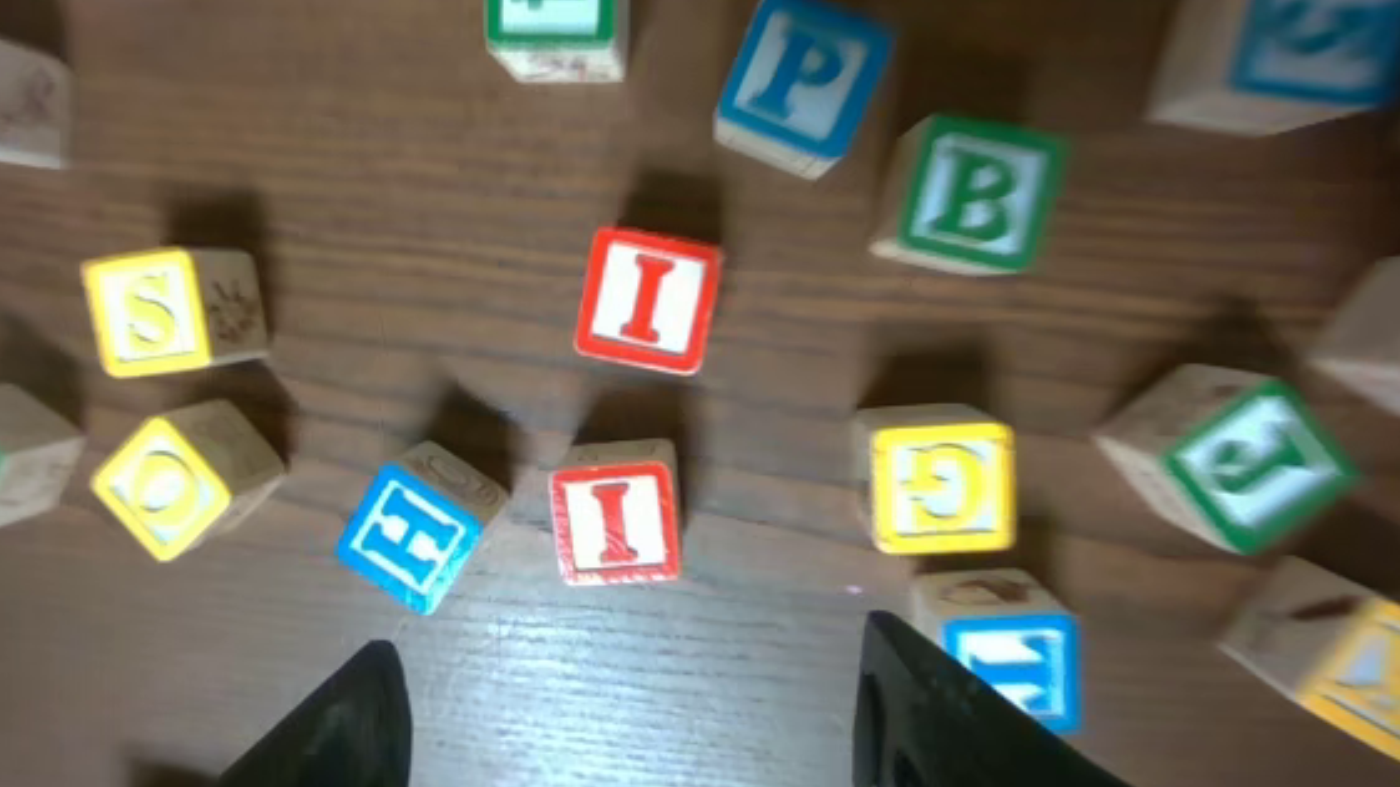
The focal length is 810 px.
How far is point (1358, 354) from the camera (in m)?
0.18
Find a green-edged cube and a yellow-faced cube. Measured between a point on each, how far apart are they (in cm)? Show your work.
Green-edged cube: at (975, 170), depth ≈ 17.7 cm
Yellow-faced cube: at (173, 297), depth ≈ 20.5 cm
Gap in the image plane ≈ 19.3 cm
Depth gap = 20.5 - 17.7 = 2.8 cm
Distance = sqrt(gap in the image plane^2 + depth gap^2) = sqrt(19.3^2 + 2.8^2) = 19.5 cm
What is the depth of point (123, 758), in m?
0.26
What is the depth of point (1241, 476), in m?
0.18
